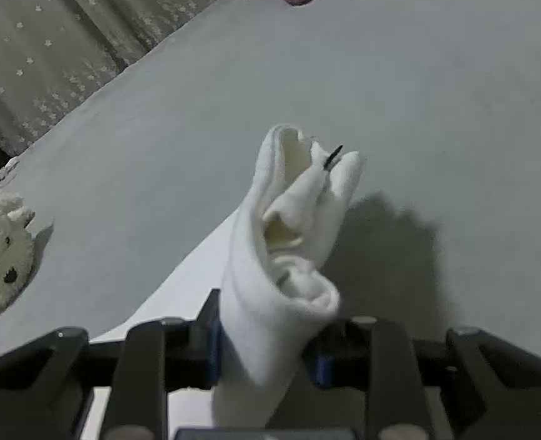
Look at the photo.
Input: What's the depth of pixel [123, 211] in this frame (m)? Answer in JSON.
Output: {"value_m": 0.500}
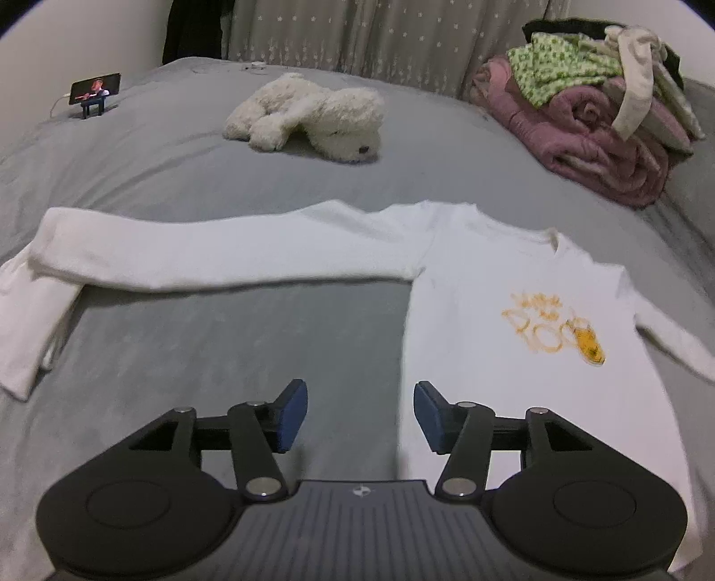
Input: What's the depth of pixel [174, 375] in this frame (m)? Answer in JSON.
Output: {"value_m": 0.200}
